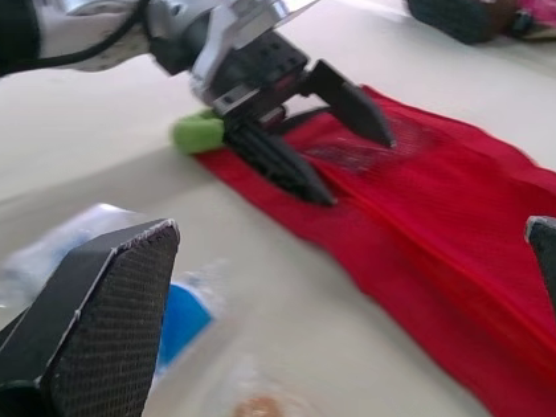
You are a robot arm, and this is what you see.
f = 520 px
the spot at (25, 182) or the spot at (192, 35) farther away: The spot at (25, 182).
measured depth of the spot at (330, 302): 27.2 cm.
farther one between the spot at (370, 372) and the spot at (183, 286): The spot at (183, 286).
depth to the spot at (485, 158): 34.4 cm.
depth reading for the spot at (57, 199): 36.8 cm.
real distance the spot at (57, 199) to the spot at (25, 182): 4.1 cm.
